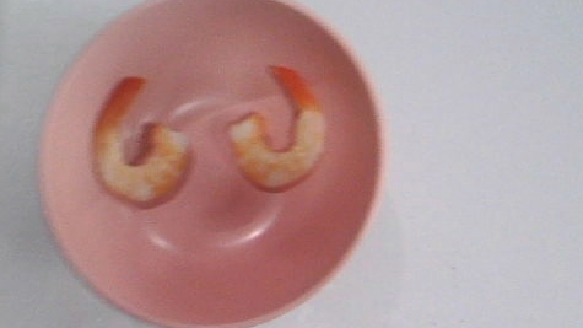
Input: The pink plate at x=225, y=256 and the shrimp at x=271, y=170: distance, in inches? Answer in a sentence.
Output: It's about 1.8 inches.
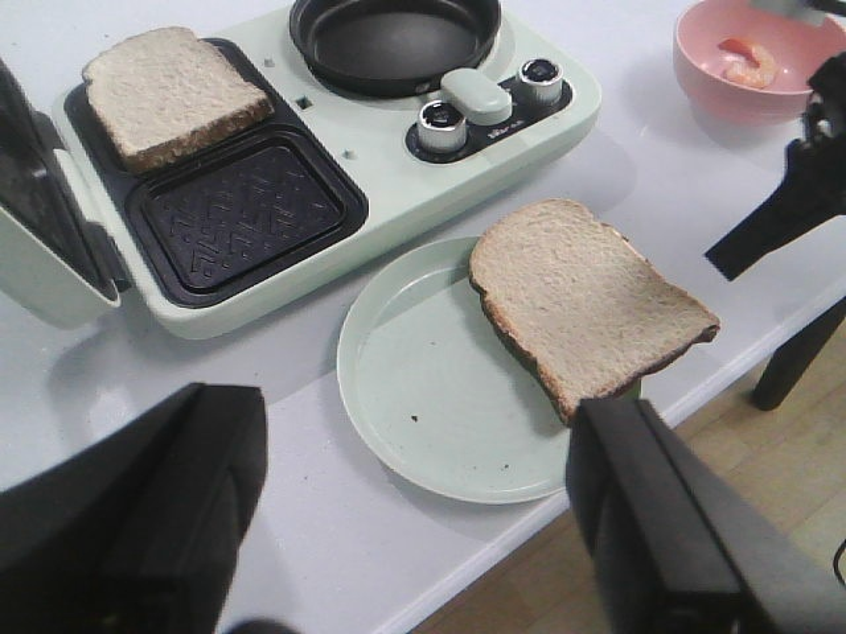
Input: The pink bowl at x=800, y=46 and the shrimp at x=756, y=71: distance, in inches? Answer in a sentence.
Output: It's about 1.5 inches.
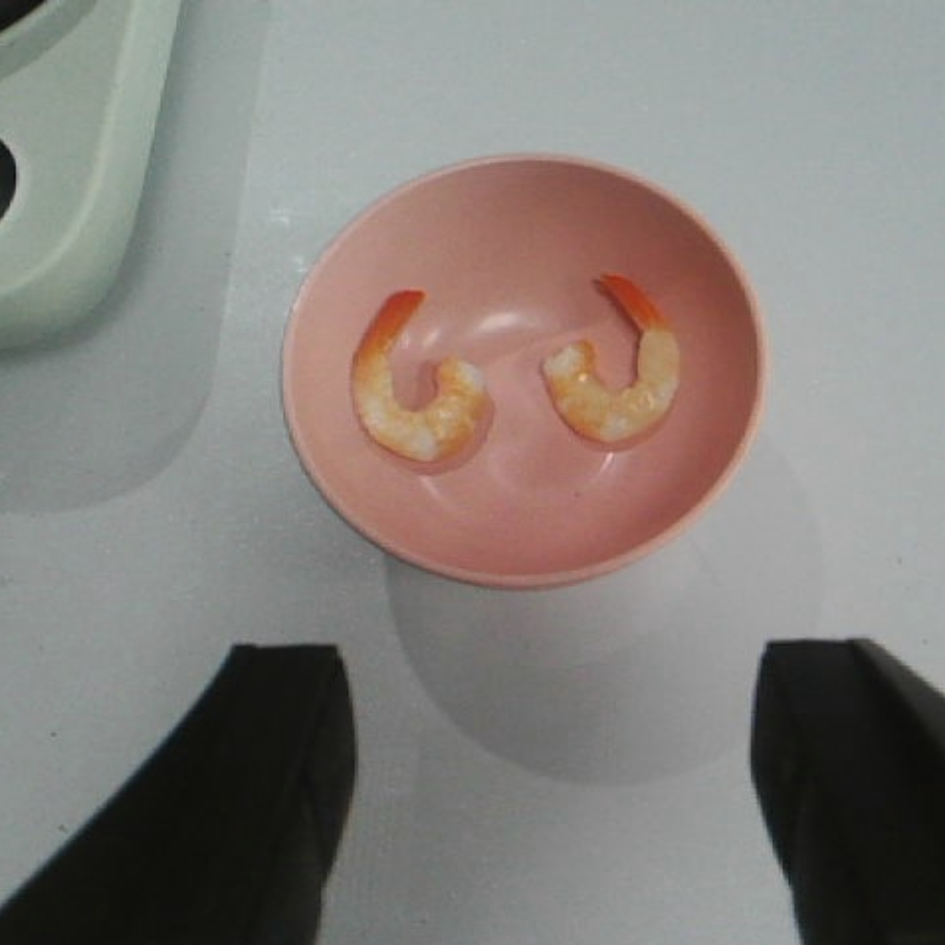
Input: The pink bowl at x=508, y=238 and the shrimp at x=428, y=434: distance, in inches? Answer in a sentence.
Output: It's about 2.7 inches.
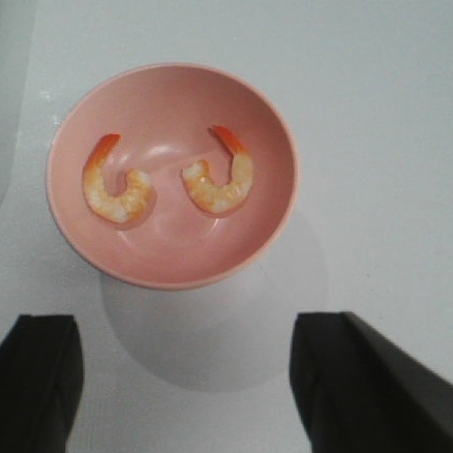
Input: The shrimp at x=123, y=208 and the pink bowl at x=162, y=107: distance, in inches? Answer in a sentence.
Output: It's about 2.7 inches.
